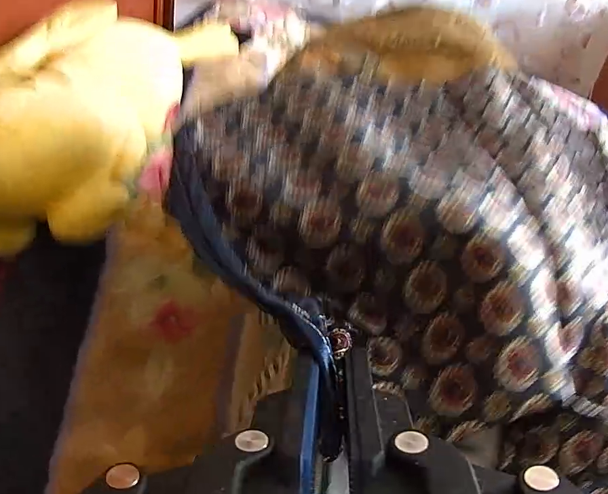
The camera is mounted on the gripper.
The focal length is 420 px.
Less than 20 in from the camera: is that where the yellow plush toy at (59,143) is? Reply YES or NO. YES.
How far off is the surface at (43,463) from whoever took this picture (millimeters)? 287 mm.
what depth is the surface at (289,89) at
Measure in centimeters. 20.6 cm.
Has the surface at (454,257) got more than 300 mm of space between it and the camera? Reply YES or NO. NO.
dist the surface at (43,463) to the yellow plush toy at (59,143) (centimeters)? 29.3 cm.
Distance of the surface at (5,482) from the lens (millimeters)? 265 mm.
